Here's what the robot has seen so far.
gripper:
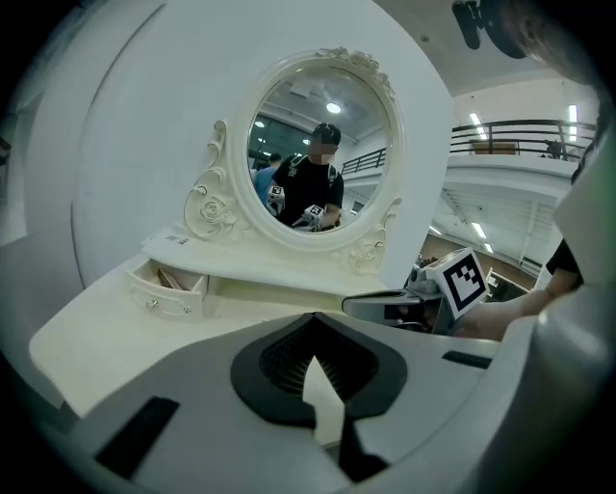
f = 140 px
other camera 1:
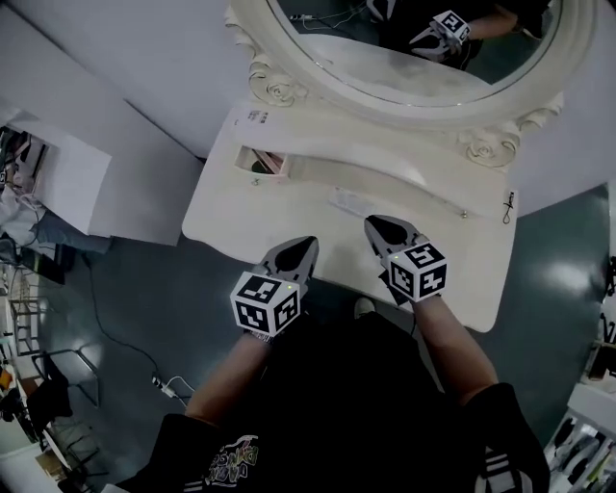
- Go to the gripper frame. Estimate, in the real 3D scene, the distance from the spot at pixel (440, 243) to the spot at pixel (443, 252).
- 30.9 cm
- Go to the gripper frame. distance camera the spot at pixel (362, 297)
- 19.8 cm
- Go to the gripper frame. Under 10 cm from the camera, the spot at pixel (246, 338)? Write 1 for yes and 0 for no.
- 1
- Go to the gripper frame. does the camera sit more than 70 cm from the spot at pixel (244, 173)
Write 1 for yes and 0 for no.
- 0
